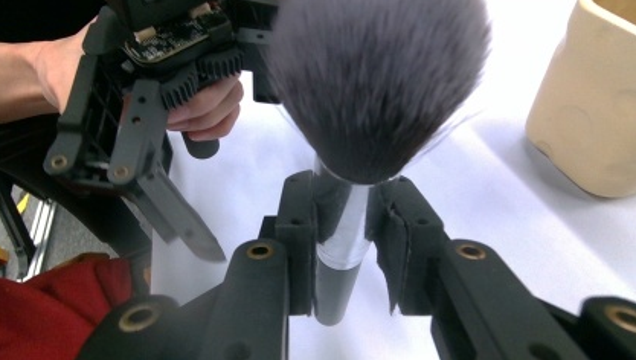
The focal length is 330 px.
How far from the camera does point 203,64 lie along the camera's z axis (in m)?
0.157

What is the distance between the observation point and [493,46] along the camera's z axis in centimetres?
32.9

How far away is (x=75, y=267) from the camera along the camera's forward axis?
349mm

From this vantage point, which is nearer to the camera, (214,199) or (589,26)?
(589,26)

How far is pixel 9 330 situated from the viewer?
0.268 metres

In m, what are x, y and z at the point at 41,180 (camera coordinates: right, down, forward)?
(-0.315, 0.001, 0.373)

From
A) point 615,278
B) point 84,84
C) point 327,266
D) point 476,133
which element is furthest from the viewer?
point 476,133

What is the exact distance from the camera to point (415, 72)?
5.3 cm

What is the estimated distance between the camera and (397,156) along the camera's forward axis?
0.063 metres

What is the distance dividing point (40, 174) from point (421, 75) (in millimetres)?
451

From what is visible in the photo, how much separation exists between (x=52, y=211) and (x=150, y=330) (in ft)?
5.523

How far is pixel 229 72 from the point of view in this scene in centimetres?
16.3

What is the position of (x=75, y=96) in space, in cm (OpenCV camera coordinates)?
(-9.4, -3.2, 12.6)

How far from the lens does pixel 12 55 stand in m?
0.218

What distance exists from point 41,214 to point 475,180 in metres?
1.676

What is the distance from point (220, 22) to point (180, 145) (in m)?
0.210

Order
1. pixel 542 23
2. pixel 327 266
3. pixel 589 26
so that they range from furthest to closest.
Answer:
1. pixel 542 23
2. pixel 589 26
3. pixel 327 266

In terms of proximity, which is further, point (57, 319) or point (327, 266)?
point (57, 319)

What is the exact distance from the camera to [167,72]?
5.68 inches

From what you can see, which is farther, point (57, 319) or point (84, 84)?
point (57, 319)

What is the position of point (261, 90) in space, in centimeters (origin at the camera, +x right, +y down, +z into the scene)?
(-3.2, -5.1, 18.9)

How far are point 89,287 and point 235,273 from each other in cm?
34.5

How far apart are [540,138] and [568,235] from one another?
0.071 metres
